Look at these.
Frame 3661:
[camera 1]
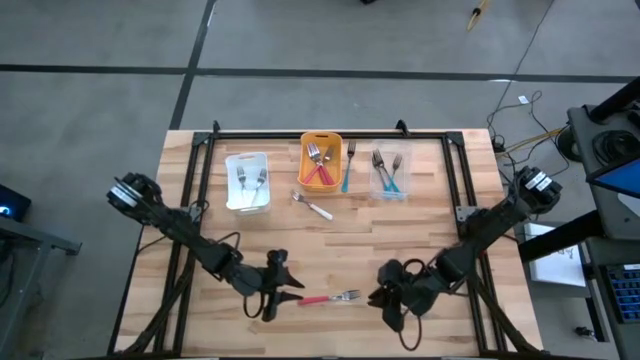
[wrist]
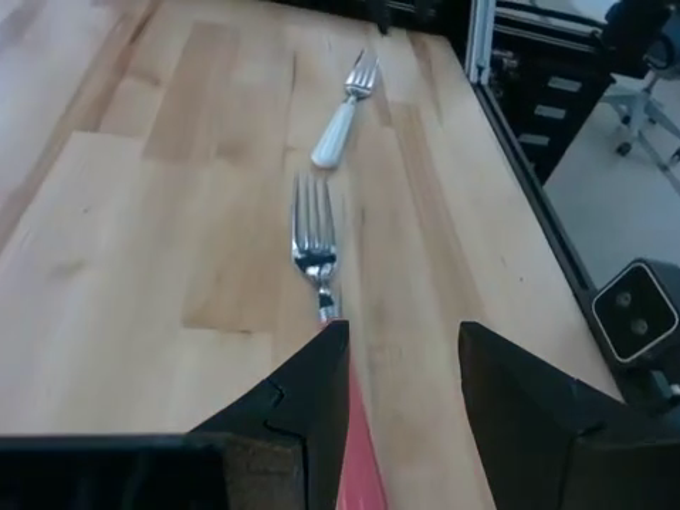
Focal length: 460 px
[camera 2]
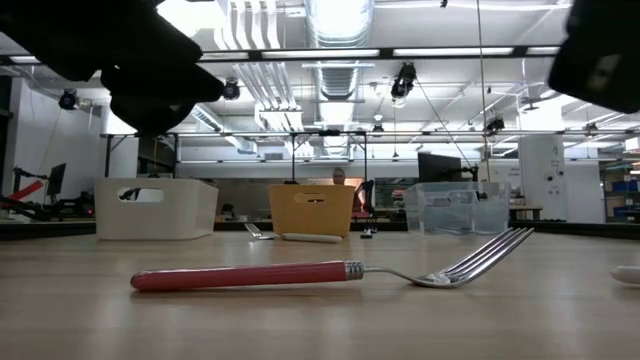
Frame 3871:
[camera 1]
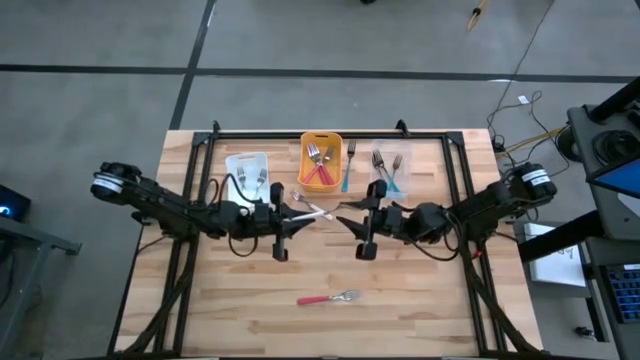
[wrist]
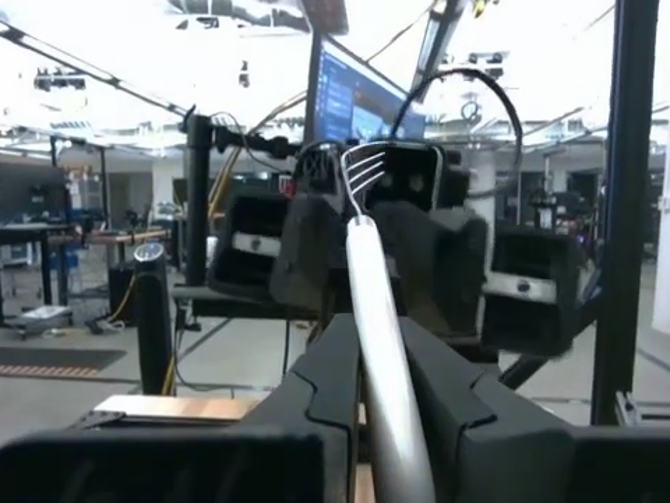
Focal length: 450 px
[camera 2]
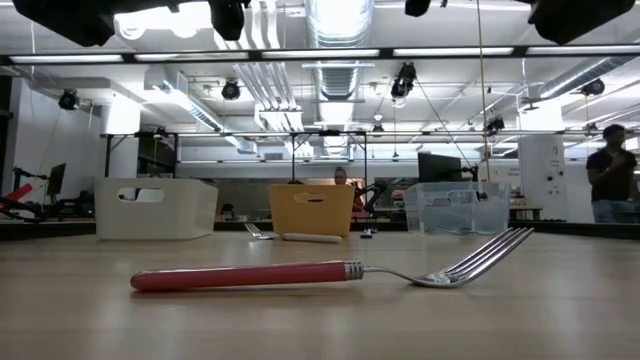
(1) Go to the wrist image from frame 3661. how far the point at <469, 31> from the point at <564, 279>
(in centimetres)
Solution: I'd say 32 centimeters.
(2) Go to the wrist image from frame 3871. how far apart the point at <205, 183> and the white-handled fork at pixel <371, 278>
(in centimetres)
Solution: Roughly 101 centimeters.
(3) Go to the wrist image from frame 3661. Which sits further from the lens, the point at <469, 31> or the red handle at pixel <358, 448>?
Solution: The point at <469, 31> is the more distant one.
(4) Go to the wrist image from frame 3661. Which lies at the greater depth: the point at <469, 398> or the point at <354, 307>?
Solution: The point at <354, 307>, it's more distant.
